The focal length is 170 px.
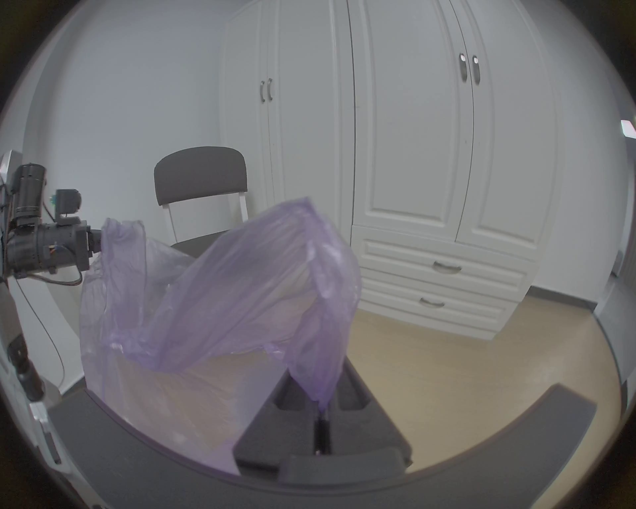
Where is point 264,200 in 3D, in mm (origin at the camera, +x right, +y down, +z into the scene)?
(-278, -284, 845)

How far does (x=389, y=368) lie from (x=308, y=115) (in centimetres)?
103.5

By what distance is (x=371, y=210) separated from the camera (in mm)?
625

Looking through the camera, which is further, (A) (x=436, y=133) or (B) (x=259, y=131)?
(B) (x=259, y=131)

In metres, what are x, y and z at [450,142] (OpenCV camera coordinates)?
(0.416, -0.355, 0.397)

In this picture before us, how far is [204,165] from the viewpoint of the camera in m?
0.56

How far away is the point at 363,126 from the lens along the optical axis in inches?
19.66

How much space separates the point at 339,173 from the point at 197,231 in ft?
3.33

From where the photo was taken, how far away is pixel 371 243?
2.214ft

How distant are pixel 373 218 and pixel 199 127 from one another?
1231mm

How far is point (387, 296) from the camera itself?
0.75 m

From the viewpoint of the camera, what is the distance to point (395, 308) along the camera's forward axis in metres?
0.75

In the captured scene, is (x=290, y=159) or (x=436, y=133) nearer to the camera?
(x=436, y=133)

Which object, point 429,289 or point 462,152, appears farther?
point 429,289

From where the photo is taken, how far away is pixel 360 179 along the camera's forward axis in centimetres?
59.1

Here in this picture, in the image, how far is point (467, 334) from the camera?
0.61 m

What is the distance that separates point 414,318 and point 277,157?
0.98m

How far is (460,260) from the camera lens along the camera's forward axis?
20.60 inches

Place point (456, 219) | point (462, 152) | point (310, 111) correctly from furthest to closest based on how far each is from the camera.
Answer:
point (310, 111)
point (456, 219)
point (462, 152)

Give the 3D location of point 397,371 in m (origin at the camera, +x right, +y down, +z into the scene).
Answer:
(0.304, 0.444, 0.545)

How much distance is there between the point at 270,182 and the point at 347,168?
389 millimetres

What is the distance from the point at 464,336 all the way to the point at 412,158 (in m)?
0.83

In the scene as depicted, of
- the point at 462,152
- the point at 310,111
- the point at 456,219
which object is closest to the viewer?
the point at 462,152
